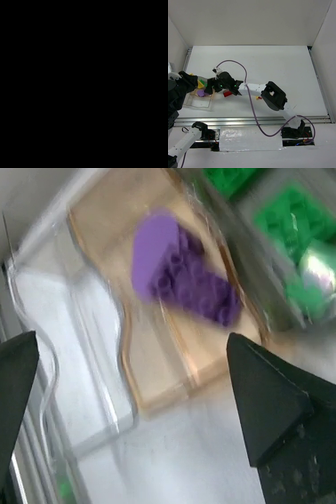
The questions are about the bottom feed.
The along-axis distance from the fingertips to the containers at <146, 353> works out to two inches.
